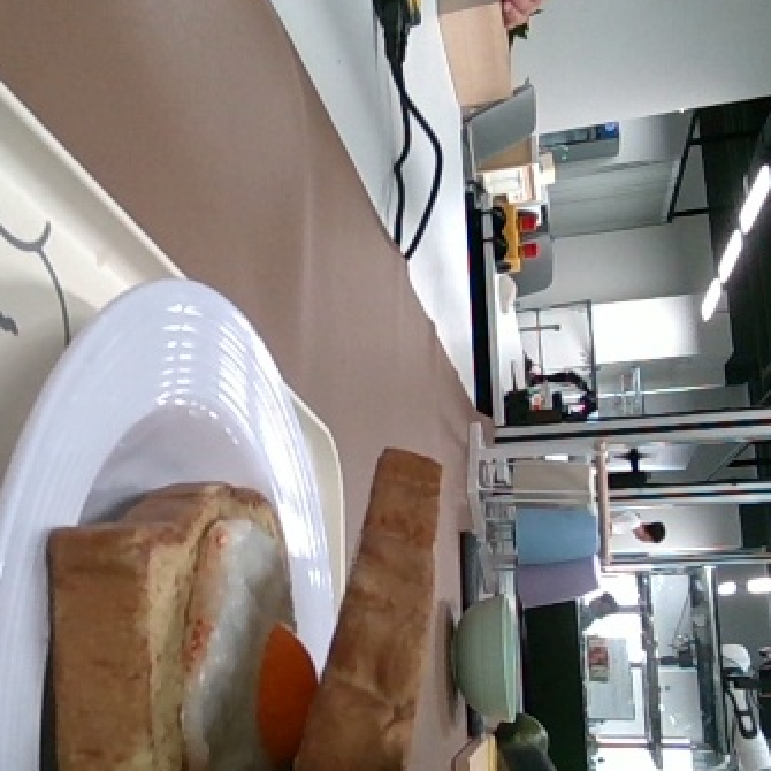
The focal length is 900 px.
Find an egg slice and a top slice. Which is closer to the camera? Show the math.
Egg slice: pixel (235, 696), depth ≈ 19.5 cm
Top slice: pixel (353, 746), depth ≈ 15.3 cm
Comparison: 15.3 < 19.5
Closer: top slice
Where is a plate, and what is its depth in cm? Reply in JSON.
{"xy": [123, 403], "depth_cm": 18.4}
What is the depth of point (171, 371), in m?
0.21
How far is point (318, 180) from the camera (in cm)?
52.3
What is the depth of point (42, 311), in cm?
22.6
